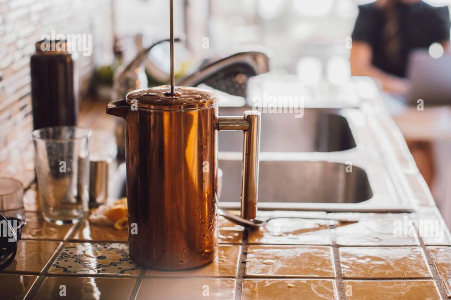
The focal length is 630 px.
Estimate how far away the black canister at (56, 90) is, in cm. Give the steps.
Edges: (50, 39), (55, 127)
Actual size ≈ 18.4 cm
Size in the image = √((55 - 50)² + (127 - 39)²) = 88 px
Depth = focal length × actual size / size in the image = 630 × 18.4 / 88 = 131.7 cm
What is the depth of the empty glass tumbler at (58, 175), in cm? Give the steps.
Edges: (61, 126), (61, 224)
Actual size ≈ 17.7 cm
Size in the image = 224 - 126 = 98 px
Depth = focal length × actual size / size in the image = 630 × 17.7 / 98 = 113.8 cm
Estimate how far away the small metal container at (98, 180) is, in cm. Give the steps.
Edges: (99, 158), (98, 206)
Actual size ≈ 9.2 cm
Size in the image = √((99 - 98)² + (206 - 158)²) = 48 px
Depth = focal length × actual size / size in the image = 630 × 9.2 / 48 = 120.8 cm
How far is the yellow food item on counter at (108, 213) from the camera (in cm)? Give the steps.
Edges: (89, 216), (128, 215)
Actual size ≈ 6.9 cm
Size in the image = √((128 - 89)² + (216 - 215)²) = 39 px
Depth = focal length × actual size / size in the image = 630 × 6.9 / 39 = 111.5 cm
